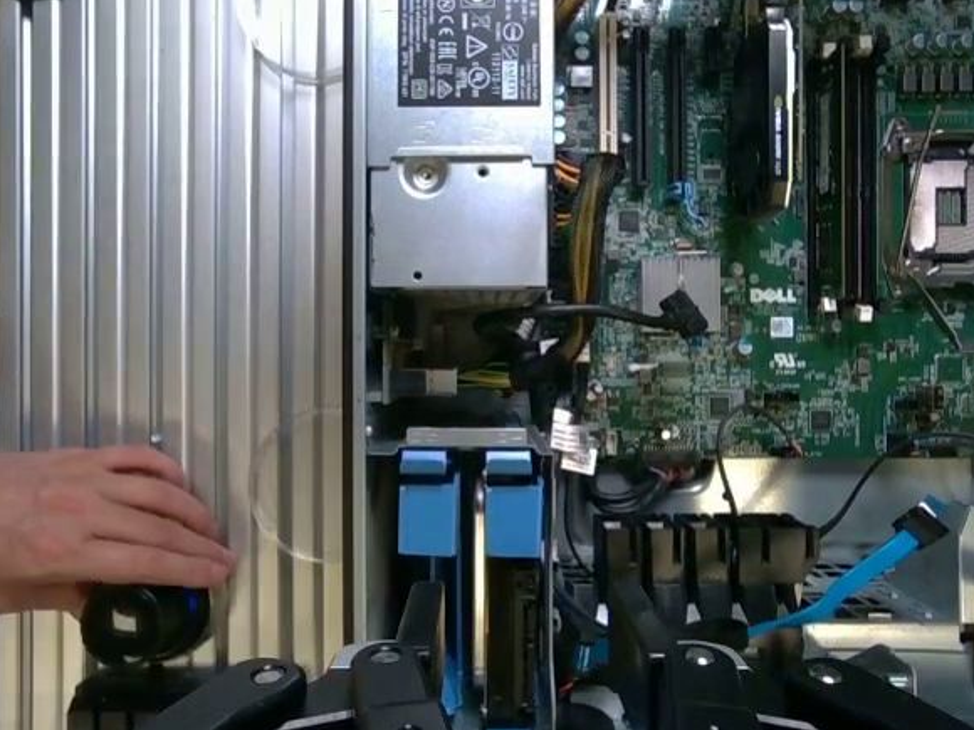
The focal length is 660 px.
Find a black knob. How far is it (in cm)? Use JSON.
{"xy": [145, 620], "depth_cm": 35.7}
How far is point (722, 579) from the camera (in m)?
0.304
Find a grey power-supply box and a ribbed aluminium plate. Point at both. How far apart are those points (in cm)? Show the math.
Grey power-supply box: at (454, 44), depth ≈ 23.3 cm
Ribbed aluminium plate: at (178, 192), depth ≈ 40.9 cm
Offset in the image plane ≈ 17.8 cm
Depth offset = 40.9 − 23.3 = 17.6 cm
Straight-line distance = √(offset in the image plane² + depth offset²) = √(17.8² + 17.6²) = 25.0 cm
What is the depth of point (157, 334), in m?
0.414
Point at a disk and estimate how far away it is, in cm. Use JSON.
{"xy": [509, 599], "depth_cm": 25.0}
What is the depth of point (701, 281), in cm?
37.0
